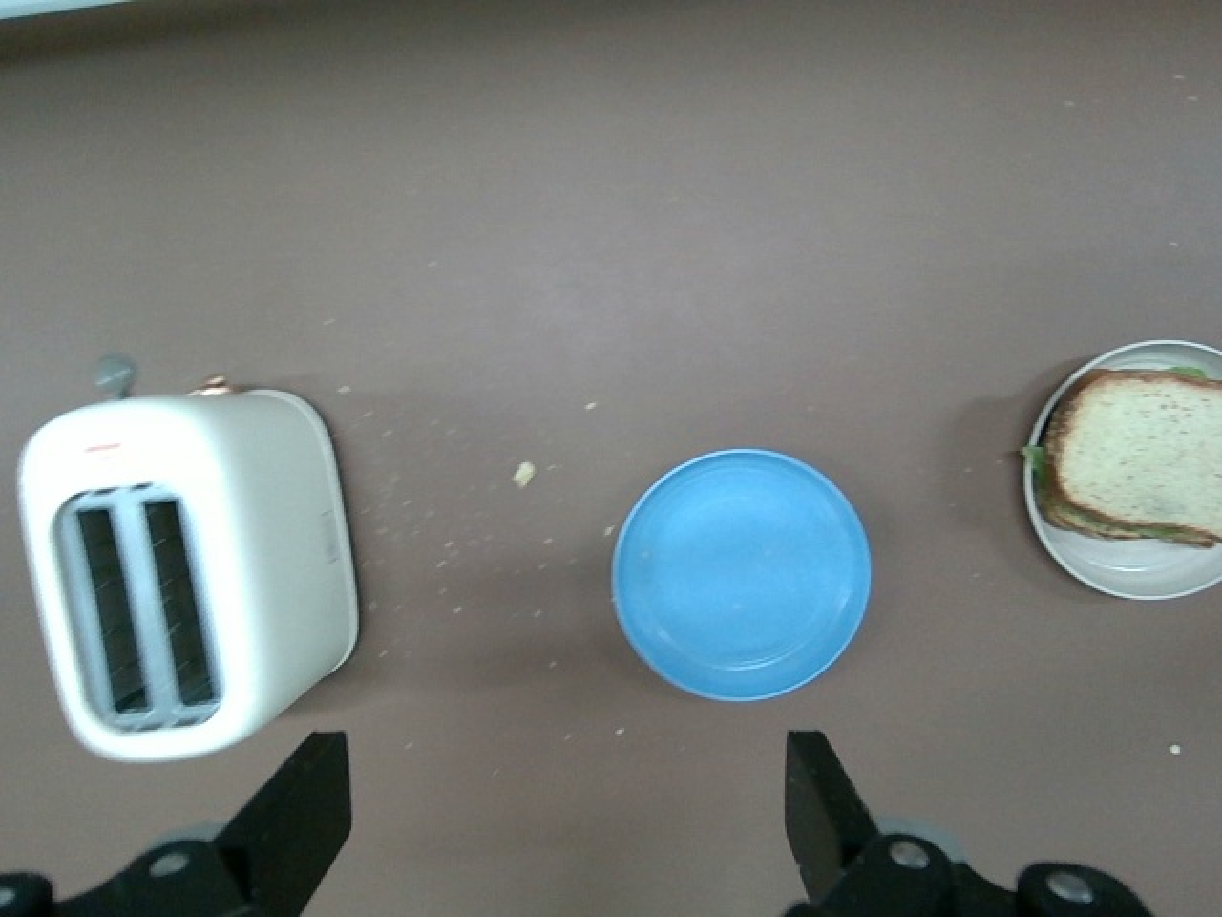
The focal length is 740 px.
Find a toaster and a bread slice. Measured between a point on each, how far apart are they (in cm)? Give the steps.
Toaster: at (184, 524), depth ≈ 43.8 cm
Bread slice: at (1135, 434), depth ≈ 53.2 cm
Difference across the image ≈ 63.6 cm
Depth difference = 53.2 − 43.8 = 9.4 cm
Total distance = √(difference across the image² + depth difference²) = √(63.6² + 9.4²) = 64.3 cm
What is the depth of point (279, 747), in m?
0.616
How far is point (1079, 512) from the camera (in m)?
0.551
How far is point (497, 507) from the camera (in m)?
0.595
